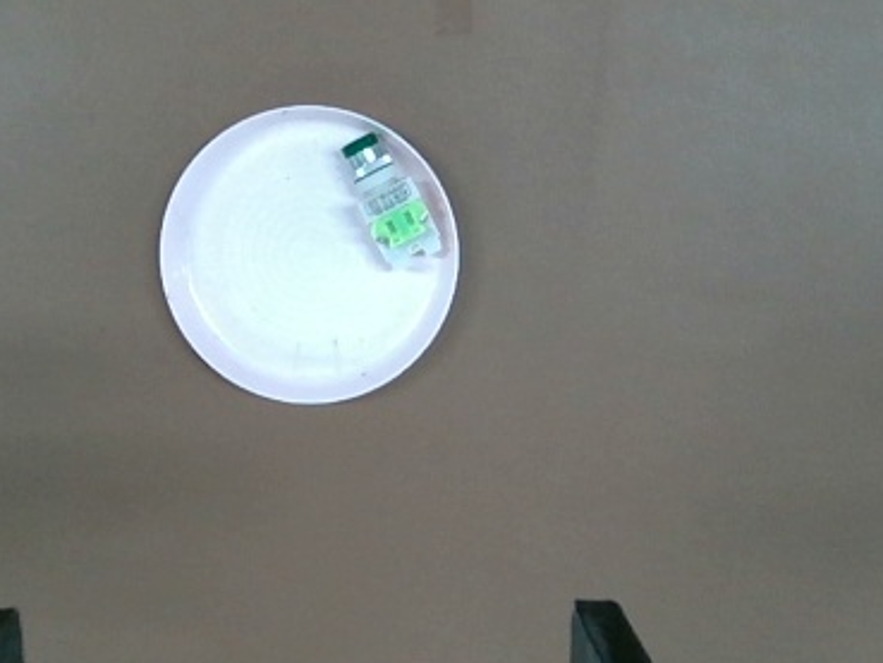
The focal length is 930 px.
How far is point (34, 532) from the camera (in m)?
0.607
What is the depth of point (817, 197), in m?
0.580
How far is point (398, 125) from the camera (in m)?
0.581
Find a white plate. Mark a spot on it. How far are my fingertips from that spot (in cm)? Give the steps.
Where the fingertips would meet: pixel (303, 624), depth ≈ 16.4 cm
White plate: pixel (305, 266), depth ≈ 58.6 cm
Forward = object depth - fingertip depth = 58.6 - 16.4 = 42.2 cm
Right of the fingertips ≈ -2.6 cm
Down from the fingertips ≈ -6.6 cm
Straight-line distance = √(forward² + right² + down²) = √(42.2² + (-2.6)² + (-6.6)²) = 42.8 cm
